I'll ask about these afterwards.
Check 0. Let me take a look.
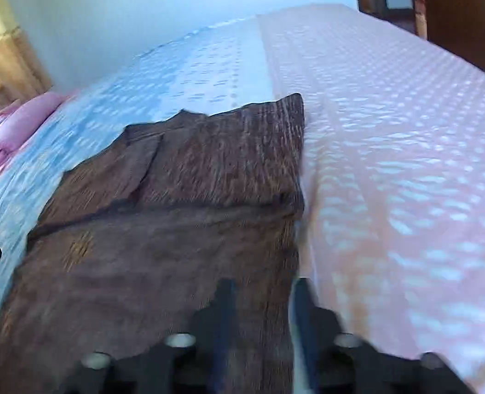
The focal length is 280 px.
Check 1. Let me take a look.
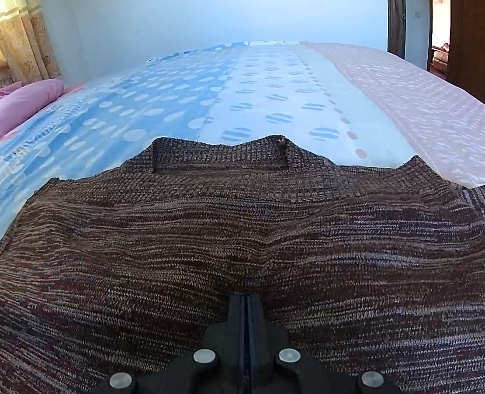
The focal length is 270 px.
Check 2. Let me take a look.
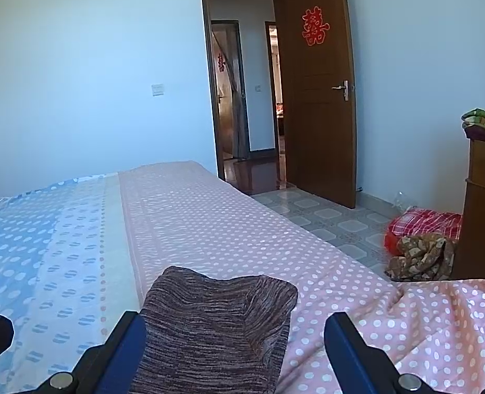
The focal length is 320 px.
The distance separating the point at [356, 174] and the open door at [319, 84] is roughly 81.1 cm.
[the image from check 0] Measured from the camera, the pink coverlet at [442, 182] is 20.2 cm away.
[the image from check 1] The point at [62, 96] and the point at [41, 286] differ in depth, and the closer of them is the point at [41, 286].
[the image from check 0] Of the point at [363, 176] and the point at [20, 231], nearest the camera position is the point at [363, 176].
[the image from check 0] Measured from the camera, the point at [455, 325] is 12.6 cm away.
